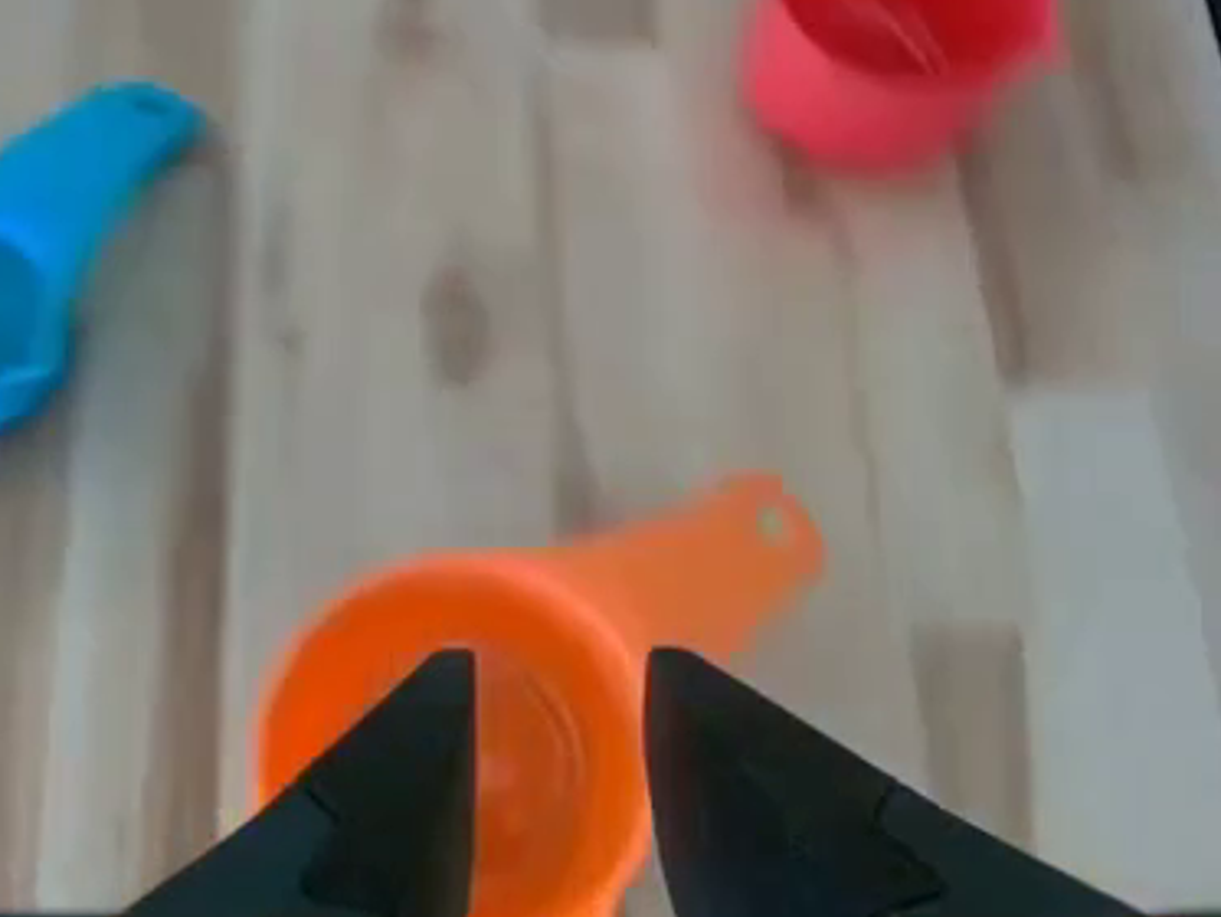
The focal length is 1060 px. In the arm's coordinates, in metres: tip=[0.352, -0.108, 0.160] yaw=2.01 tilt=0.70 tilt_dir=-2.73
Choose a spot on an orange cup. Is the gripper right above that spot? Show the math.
Orange cup: pixel (541, 764)
Going straight down, the gripper lands at: (512, 806)
Gap right in the image: about 0.006 m
Gap up in the image: about 0.008 m
Image right, in the arm's axes = (cos(yaw), sin(yaw)) = (cos(2.01), sin(2.01)) = (-0.425, 0.905)
Image up, in the arm's axes = (-sin(yaw), cos(yaw)) = (-0.905, -0.425)
Move = gap right * image right + gap up * image up = 0.006 * (-0.425, 0.905) + 0.008 * (-0.905, -0.425) = (-0.010, 0.002) m
New position = tip + move = (0.352, -0.108) + (-0.010, 0.002) = (0.342, -0.106) m
Length of the move = sqrt((-0.010)^2 + 0.002^2) = 0.010 m
Lined up (within 0.02 m)? 0.010 < 0.02, so yes
